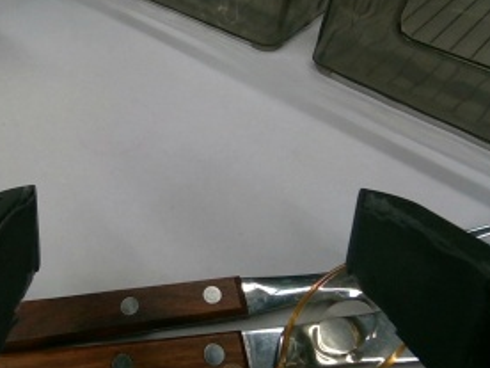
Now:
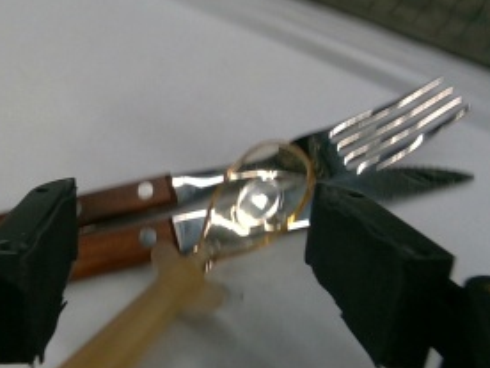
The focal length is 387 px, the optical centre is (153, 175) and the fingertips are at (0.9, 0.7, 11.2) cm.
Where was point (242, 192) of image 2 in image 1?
[327, 312]
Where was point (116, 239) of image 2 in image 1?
[176, 351]
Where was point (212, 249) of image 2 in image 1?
out of view
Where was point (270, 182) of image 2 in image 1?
[363, 301]
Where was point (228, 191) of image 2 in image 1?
[310, 307]
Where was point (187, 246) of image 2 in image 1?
out of view
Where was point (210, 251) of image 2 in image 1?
out of view
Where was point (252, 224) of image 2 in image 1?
[339, 354]
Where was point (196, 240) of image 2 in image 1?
[269, 364]
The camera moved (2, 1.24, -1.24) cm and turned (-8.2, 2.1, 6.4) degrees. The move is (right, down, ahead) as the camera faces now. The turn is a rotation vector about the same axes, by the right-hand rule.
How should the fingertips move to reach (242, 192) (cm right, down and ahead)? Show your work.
Match in image 1: (327, 312)
Lens distortion: small
Without the rotation = (327, 312) rotated by (8.2, -2.1, -6.4) degrees = (315, 233)
Parallax in x = 315 - 242 = 73 px
Pixels from centre = 315 - 153 = 162 px
Depth = (focal length × move right - pixels from centre × move ahead) / parallax = (387 × 2 - 162 × (-1.24)) / 73 = (774 - (-200.88)) / 73 = 974.88 / 73 = 13.4 cm
Right of the camera = (x - centre x) × depth / focal length = (242 - 153) × 13.4 / 387 = 3.1 cm
Down from the camera = (y - centre y) × depth / focal length = (192 - 175) × 13.4 / 387 = 0.6 cm
Offset = (right, down, depth) - fingertips = (3.1, 0.6, 13.4) - (0.9, 0.7, 11.2) = (2.2, -0.1, 2.2) cm
Between the fingers? no
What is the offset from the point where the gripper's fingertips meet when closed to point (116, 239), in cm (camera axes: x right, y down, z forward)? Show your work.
Match in image 1: (176, 351)
Lens distortion: small
Without the rotation = (176, 351) rotated by (8.2, -2.1, -6.4) degrees = (176, 285)
Parallax in x = 176 - 116 = 60 px
Pixels from centre = 176 - 153 = 23 px
Depth = (focal length × move right - pixels from centre × move ahead) / parallax = (387 × 2 - 23 × (-1.24)) / 60 = (774 - (-28.52)) / 60 = 802.52 / 60 = 13.4 cm
Right of the camera = (x - centre x) × depth / focal length = (116 - 153) × 13.4 / 387 = -1.3 cm
Down from the camera = (y - centre y) × depth / focal length = (239 - 175) × 13.4 / 387 = 2.2 cm
Offset = (right, down, depth) - fingertips = (-1.3, 2.2, 13.4) - (0.9, 0.7, 11.2) = (-2.2, 1.5, 2.2) cm
Between the fingers? no
